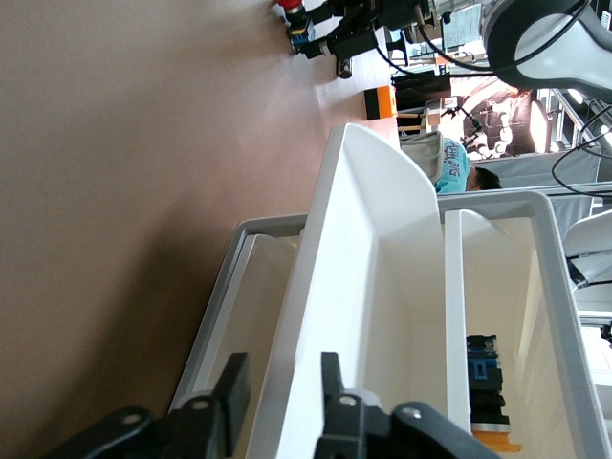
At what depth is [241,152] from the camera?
41.0 centimetres

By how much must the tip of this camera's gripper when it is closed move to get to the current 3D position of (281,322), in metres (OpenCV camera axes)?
(-0.002, -0.022, 0.001)

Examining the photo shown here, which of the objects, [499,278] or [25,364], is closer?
[25,364]

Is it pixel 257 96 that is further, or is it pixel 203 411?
pixel 257 96

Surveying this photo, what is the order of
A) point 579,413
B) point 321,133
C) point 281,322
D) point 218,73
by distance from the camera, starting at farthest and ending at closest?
point 321,133
point 218,73
point 579,413
point 281,322

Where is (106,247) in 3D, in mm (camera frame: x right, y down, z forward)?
(-138, 9, 251)

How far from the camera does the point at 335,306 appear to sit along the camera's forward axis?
0.772 feet

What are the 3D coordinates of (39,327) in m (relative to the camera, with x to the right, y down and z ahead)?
(-0.154, 0.054, 0.210)

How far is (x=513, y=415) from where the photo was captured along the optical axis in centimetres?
27.8

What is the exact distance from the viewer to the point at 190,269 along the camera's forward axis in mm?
328

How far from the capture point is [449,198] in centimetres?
31.0

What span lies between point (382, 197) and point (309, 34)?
354 millimetres

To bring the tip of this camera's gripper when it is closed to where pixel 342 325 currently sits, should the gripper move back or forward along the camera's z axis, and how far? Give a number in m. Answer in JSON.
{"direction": "forward", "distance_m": 0.076}

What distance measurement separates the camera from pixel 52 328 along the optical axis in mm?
216

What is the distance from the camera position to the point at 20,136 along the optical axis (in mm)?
206

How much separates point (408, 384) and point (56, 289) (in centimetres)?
26.0

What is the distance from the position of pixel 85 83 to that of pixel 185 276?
162 mm

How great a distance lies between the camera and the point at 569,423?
8.07 inches

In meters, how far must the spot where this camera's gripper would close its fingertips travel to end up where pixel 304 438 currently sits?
0.04

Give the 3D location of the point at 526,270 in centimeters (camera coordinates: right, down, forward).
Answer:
(18.5, 3.1, 31.3)

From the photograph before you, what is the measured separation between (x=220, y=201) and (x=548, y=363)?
302 mm

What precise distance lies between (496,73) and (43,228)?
0.40 metres

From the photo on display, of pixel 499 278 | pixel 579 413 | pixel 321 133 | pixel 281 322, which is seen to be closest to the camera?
pixel 281 322

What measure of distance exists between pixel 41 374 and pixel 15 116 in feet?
0.48

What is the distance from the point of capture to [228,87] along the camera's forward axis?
38.9 cm

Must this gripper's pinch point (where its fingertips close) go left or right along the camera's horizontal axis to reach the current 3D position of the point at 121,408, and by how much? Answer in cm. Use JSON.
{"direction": "left", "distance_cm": 4.6}

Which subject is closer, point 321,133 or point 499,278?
point 499,278
